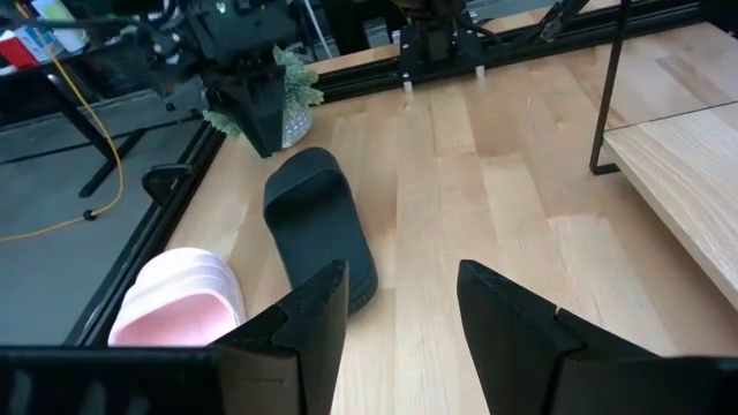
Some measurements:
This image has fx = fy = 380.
[request] Euclidean distance, fingertips → the black slide at pixel (317, 219)?
[reply] 0.275 m
